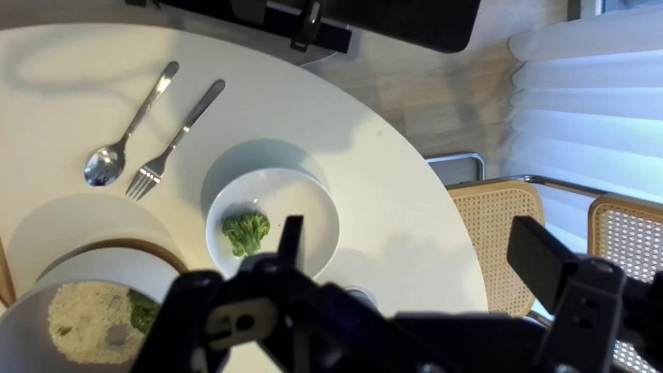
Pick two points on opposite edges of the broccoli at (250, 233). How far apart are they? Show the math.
Actual span ≈ 5.6 cm
Endpoints: (228, 237), (268, 231)
Span in the image = sqrt((268 - 228)^2 + (237 - 231)^2) = 40 px
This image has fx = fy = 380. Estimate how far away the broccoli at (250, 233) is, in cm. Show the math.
Depth = focal length * actual span / span in the image = 380 * 5.6 / 40 = 53.2 cm
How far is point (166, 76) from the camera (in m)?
0.475
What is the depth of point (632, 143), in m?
1.027
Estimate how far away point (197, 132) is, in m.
0.503
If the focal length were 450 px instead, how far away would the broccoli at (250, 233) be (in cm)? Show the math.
Depth = focal length * actual span / span in the image = 450 * 5.6 / 40 = 63.0 cm
